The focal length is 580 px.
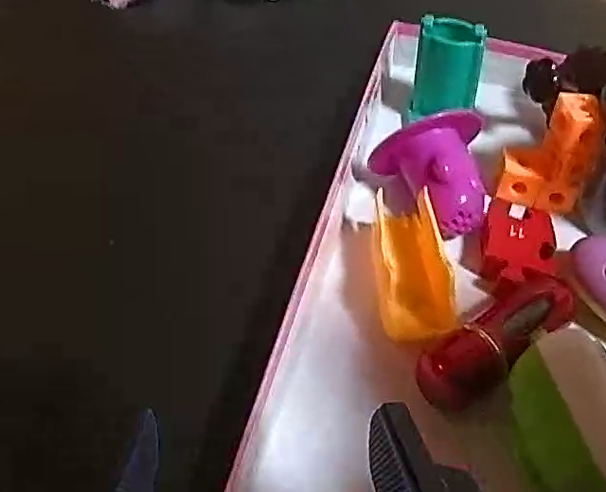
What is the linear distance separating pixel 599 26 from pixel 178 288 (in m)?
0.392

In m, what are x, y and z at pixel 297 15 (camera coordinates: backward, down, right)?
(-0.396, -0.165, -0.002)

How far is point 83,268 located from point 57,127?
0.112 meters

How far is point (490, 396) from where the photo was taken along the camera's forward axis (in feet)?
0.678

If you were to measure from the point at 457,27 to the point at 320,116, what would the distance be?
9.1cm

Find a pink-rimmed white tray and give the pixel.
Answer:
(294, 359)

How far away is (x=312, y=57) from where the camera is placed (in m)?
0.358

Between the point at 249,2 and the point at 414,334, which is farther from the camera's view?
the point at 249,2

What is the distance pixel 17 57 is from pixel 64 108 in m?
0.091

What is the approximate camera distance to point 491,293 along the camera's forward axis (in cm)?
23.8

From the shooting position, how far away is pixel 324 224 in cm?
22.6

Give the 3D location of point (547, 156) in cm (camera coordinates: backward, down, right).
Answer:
(-25.4, -4.2, 11.5)

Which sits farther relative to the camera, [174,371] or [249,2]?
[249,2]

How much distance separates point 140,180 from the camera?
0.285m

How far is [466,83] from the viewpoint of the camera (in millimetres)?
287

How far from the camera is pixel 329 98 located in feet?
1.077

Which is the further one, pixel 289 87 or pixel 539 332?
pixel 289 87

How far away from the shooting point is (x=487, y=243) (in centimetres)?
24.0
